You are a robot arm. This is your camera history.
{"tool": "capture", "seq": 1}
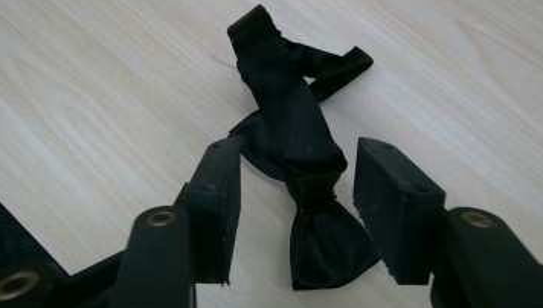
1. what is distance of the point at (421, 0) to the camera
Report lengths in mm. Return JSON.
{"answer_mm": 200}
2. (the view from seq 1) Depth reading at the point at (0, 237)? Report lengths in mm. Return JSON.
{"answer_mm": 192}
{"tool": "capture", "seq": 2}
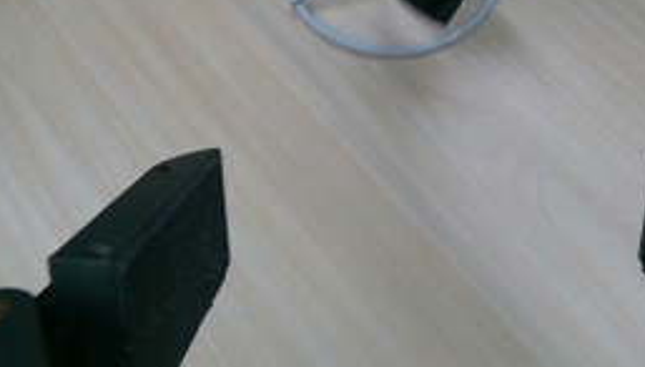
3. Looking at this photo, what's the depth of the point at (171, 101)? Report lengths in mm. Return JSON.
{"answer_mm": 317}
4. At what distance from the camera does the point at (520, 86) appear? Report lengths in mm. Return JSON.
{"answer_mm": 297}
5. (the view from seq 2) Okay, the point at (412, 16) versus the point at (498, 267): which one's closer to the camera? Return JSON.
{"answer": "point at (498, 267)"}
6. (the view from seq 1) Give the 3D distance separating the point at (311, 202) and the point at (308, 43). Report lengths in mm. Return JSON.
{"answer_mm": 97}
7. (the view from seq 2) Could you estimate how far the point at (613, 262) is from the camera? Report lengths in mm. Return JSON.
{"answer_mm": 263}
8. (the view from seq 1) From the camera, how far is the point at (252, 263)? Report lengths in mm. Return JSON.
{"answer_mm": 179}
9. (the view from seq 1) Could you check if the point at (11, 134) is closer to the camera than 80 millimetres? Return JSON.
{"answer": false}
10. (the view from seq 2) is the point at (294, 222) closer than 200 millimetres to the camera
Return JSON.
{"answer": false}
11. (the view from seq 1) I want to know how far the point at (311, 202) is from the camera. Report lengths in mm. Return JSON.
{"answer_mm": 162}
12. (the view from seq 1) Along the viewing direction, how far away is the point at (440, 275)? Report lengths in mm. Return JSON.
{"answer_mm": 71}
